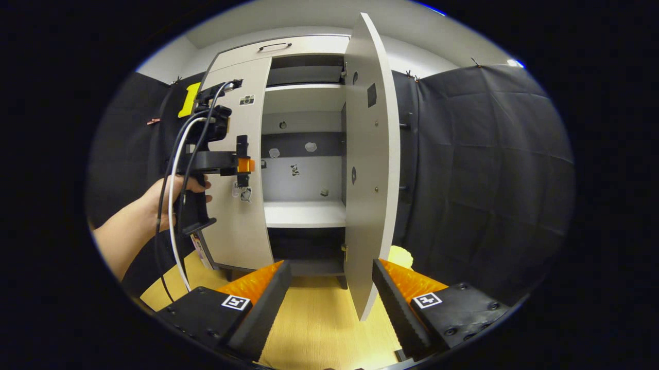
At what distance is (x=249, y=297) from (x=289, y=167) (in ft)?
2.01

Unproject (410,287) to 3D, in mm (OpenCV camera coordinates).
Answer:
(55, 77, 85)

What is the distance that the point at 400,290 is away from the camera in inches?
3.36

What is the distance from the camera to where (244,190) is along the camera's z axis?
406 millimetres

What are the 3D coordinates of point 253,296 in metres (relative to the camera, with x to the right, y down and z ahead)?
(-0.052, 0.082, 0.079)

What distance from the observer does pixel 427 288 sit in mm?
77

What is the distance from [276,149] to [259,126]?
0.840 ft

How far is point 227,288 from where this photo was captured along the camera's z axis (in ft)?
0.26

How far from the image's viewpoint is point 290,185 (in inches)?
26.28

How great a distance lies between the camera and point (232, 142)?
36.1cm

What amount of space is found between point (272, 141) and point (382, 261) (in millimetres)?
623

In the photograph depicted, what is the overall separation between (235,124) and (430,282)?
0.49 m

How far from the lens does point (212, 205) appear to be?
1.299 ft

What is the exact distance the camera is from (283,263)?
13.5 cm

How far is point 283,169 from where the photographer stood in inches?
25.44

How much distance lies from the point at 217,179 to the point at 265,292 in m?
0.42

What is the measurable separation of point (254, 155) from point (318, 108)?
356 mm

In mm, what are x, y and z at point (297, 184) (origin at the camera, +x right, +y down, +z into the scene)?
(-139, -23, 675)
